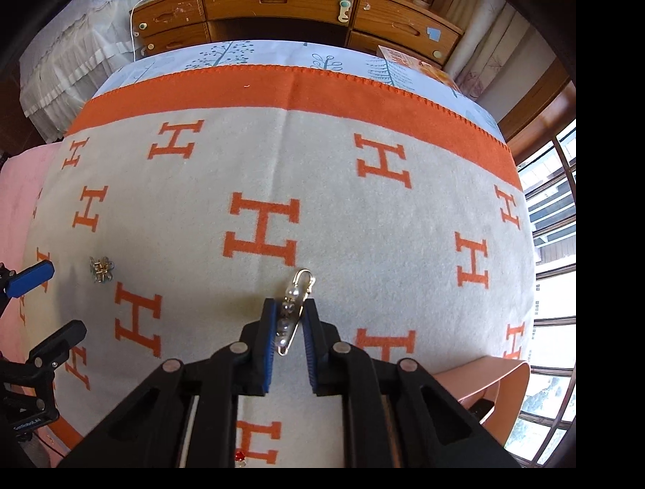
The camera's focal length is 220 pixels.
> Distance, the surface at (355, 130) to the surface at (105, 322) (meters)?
Roughly 0.256m.
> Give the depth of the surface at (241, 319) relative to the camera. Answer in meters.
Roughly 0.127m.
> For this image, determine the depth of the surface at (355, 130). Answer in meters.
Roughly 0.158m.
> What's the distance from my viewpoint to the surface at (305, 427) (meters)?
Roughly 0.111m.
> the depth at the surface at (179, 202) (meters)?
Roughly 0.142m.
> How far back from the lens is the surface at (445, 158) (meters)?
Roughly 0.158m.
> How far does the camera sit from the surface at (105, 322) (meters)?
Roughly 0.121m.
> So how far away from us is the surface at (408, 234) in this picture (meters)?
Roughly 0.140m.
